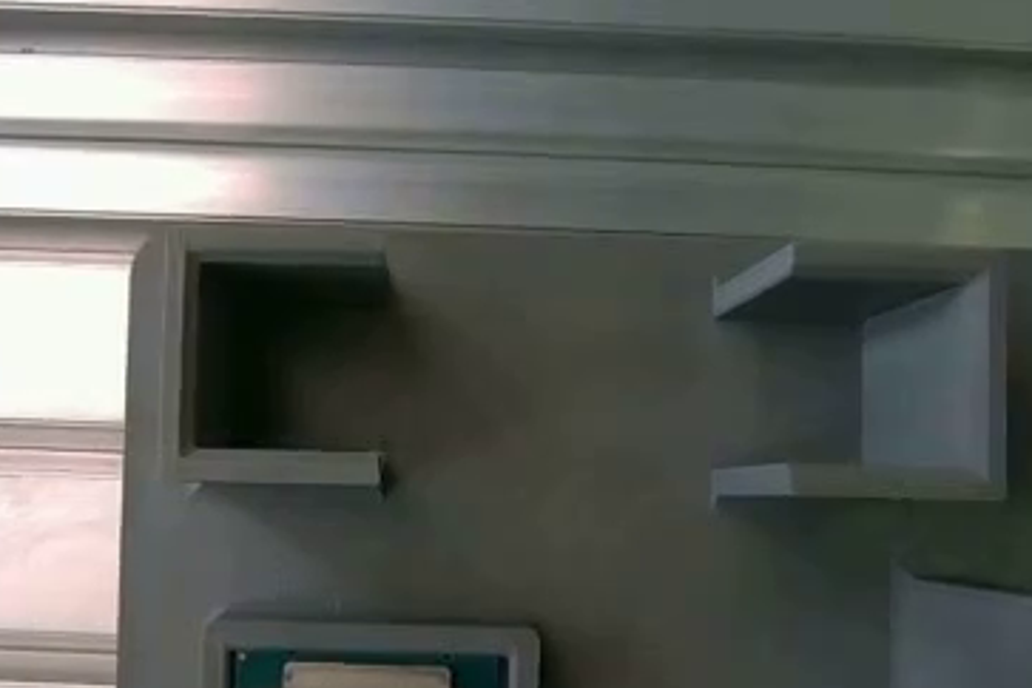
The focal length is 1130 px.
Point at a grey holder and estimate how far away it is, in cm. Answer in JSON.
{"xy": [916, 314], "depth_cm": 18.8}
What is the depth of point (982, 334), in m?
0.170
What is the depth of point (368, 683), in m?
0.192
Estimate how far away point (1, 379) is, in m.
0.215
